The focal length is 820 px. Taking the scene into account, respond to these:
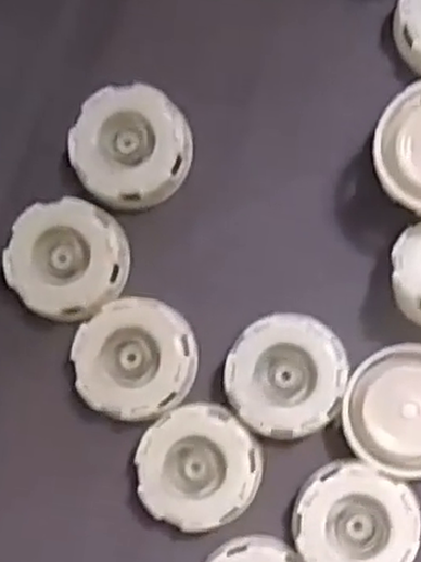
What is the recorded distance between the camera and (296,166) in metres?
0.461

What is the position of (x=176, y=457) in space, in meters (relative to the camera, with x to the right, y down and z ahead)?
(-0.018, 0.092, 0.425)

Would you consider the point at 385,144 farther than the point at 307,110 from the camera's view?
No

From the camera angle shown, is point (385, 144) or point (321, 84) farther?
point (321, 84)

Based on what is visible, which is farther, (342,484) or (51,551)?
(51,551)

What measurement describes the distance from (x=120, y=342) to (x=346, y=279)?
12.6cm

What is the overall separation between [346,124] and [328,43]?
46 mm

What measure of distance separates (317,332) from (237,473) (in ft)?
0.273

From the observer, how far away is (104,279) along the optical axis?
0.447 meters

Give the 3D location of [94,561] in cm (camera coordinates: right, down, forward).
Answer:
(-6.3, 15.3, 44.3)

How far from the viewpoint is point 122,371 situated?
0.443 metres

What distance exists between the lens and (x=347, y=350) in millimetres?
433

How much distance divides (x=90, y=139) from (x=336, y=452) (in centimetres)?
21.4

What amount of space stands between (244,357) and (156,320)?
5.0cm

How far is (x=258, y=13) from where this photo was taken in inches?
18.65

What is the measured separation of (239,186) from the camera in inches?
18.27

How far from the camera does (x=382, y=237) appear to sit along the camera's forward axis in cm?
44.2

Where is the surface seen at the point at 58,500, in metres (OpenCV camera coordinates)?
(-0.084, 0.121, 0.452)

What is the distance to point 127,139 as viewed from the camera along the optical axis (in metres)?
0.456

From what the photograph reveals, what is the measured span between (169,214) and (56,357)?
0.101m

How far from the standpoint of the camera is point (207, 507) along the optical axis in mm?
419
